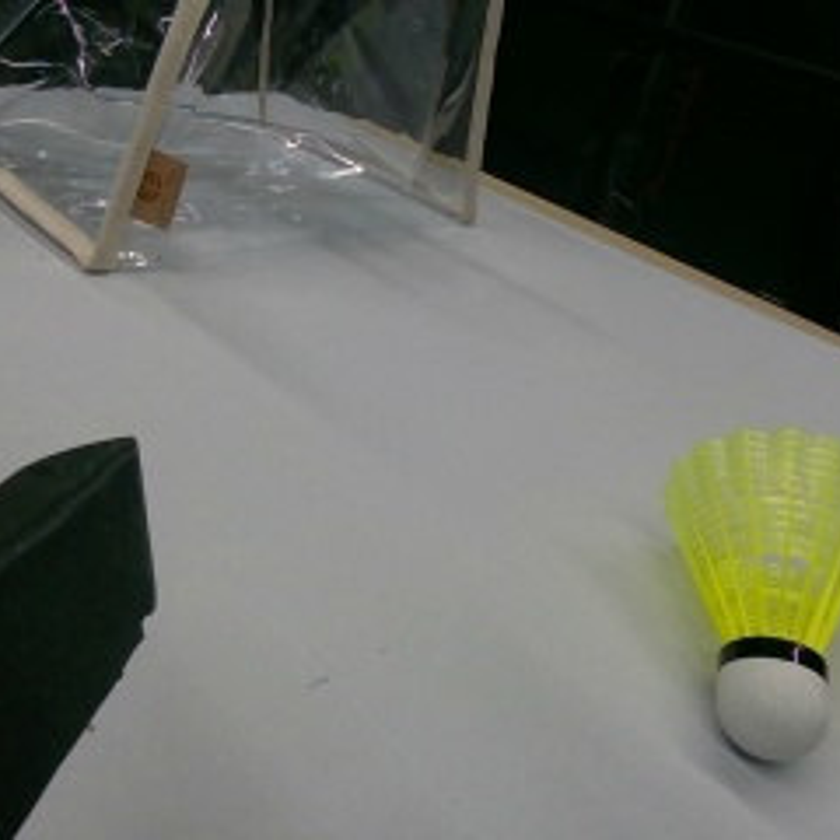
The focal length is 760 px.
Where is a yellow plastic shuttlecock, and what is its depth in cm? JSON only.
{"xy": [778, 498], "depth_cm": 20.8}
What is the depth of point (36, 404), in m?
0.252
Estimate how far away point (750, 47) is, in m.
1.247
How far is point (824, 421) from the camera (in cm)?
36.0
